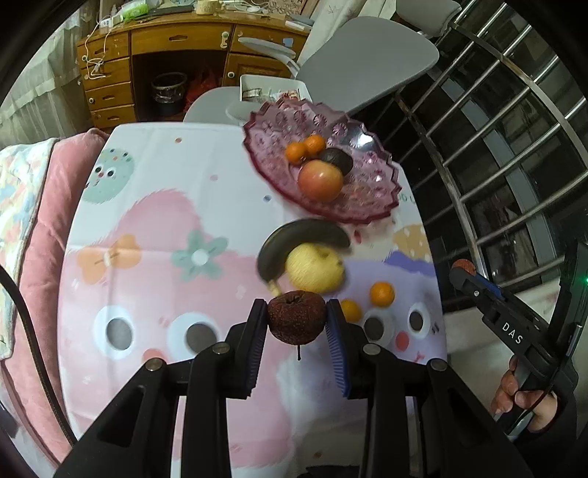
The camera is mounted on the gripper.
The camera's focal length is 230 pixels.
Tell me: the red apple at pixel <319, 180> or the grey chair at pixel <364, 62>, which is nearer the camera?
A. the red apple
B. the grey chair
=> A.
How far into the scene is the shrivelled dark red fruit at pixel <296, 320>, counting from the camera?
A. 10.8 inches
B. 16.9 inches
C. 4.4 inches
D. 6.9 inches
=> C.
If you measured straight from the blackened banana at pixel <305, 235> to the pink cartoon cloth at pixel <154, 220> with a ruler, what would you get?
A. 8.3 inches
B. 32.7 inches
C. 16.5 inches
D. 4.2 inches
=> A.
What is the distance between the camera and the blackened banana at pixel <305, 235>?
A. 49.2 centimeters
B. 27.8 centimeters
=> B.
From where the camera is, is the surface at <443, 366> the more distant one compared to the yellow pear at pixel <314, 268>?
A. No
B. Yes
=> A.
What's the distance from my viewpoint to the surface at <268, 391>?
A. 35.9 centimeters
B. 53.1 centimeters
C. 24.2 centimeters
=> C.
